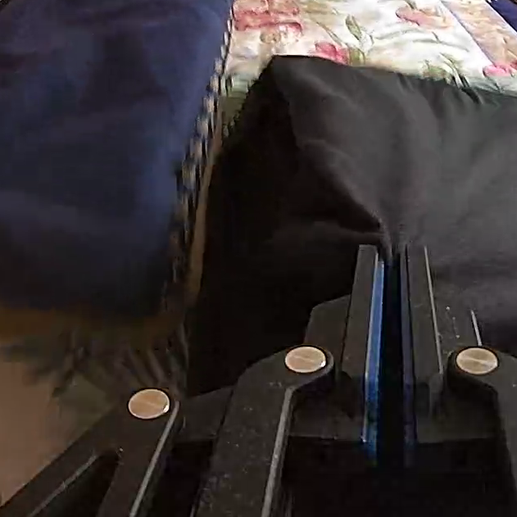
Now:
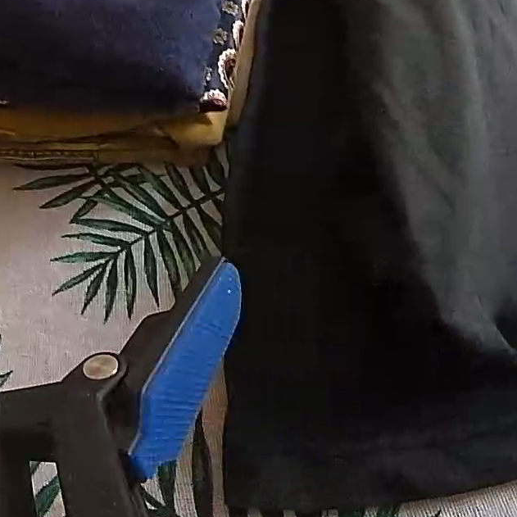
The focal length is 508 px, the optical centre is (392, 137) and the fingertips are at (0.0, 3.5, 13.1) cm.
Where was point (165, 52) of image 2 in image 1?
[125, 276]
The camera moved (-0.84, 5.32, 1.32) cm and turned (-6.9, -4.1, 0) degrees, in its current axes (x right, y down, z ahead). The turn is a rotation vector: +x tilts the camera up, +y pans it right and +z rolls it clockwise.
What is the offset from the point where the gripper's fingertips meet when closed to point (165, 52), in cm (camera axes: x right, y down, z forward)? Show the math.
Same point in image 1: (125, 276)
Lens distortion: too large to triangulate
Depth by eye ≈ 14.0 cm
Right of the camera ≈ -6.8 cm
Down from the camera ≈ -2.5 cm
From the fingertips = (right, down, depth) - fingertips = (-6.8, -2.5, 14.0) - (0.0, 3.5, 13.1) = (-6.8, -6.0, 0.9) cm
Is that point where the fingertips would close? no
